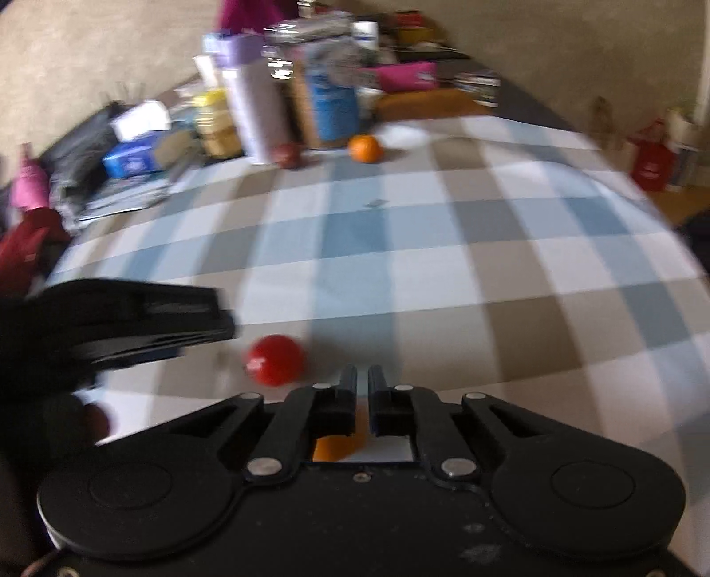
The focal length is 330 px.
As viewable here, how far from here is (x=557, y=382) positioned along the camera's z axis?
17.8cm

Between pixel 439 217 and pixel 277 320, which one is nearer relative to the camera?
pixel 277 320

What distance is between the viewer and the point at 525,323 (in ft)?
0.69

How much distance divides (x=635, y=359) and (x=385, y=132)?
1.287 ft

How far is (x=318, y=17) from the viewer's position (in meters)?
0.29

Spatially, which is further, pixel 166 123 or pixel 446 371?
pixel 166 123

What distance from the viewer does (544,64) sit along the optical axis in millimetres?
1123

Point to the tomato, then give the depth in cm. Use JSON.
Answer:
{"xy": [276, 360], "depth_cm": 19.0}

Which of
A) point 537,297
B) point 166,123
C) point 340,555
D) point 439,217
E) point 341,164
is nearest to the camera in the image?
point 340,555

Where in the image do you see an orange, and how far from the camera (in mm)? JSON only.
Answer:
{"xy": [336, 446], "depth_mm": 144}

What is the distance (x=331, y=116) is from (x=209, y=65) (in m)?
0.27

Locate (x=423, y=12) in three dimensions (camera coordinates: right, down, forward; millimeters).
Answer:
(255, -1187, 1018)

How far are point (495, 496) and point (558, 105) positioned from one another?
1845 millimetres

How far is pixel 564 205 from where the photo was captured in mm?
289

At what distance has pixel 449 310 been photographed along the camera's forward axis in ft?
0.75

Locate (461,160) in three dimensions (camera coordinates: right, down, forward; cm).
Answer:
(11.6, -15.5, 35.9)

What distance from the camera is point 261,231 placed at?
1.050ft

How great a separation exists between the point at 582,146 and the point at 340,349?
447mm

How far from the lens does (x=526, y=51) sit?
3.583 feet
